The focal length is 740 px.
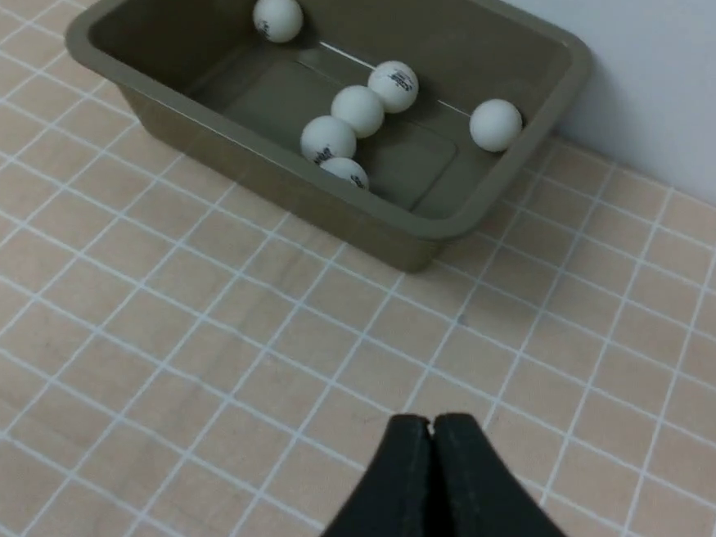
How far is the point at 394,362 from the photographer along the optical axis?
470mm

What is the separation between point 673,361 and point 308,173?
26.9 cm

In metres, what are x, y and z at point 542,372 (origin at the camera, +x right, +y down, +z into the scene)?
(0.119, 0.067, 0.471)

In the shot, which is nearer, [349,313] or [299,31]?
[349,313]

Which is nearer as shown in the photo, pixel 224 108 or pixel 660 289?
pixel 660 289

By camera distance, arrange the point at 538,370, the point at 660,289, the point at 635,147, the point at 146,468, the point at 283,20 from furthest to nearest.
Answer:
the point at 283,20 → the point at 635,147 → the point at 660,289 → the point at 538,370 → the point at 146,468

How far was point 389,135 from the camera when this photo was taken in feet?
1.922

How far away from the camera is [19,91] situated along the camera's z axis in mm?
591

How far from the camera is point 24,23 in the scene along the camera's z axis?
0.635 m

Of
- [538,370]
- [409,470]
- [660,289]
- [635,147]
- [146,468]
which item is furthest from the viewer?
[635,147]

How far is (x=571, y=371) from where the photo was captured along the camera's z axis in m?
0.472

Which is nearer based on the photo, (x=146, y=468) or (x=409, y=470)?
(x=409, y=470)

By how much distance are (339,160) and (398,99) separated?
9.5 cm

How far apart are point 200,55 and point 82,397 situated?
29.2cm

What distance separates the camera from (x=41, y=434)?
43.4cm

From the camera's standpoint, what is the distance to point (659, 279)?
51.9cm

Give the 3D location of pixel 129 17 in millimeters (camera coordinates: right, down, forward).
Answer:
(-159, -175, 534)

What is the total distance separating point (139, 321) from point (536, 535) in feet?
1.410

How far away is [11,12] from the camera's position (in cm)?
64.1

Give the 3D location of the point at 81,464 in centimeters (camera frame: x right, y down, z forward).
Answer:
(-15.3, 10.9, 42.4)

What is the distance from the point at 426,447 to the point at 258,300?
39.8cm

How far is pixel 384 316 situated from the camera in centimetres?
49.0

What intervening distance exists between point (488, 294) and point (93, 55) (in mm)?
298
